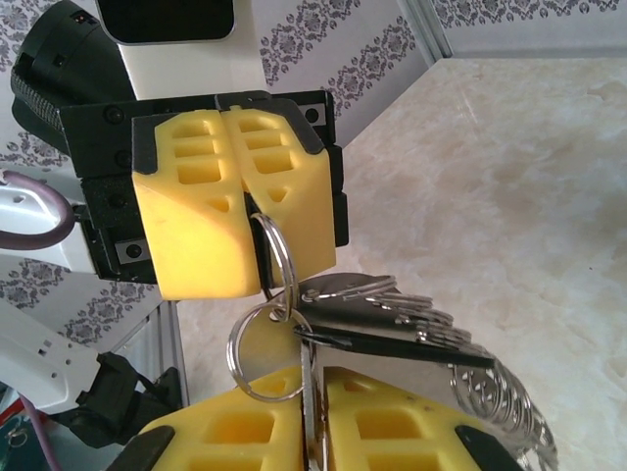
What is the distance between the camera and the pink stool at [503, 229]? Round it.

I'd need a view that shows the pink stool, and this one doesn't.

Point to the keys, then give the depth in cm.

[392, 319], 10 centimetres

Estimate the camera's range to the point at [436, 46]. Round it.

77 centimetres

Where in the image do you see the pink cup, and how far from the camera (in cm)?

No pink cup in view, so I can't say.

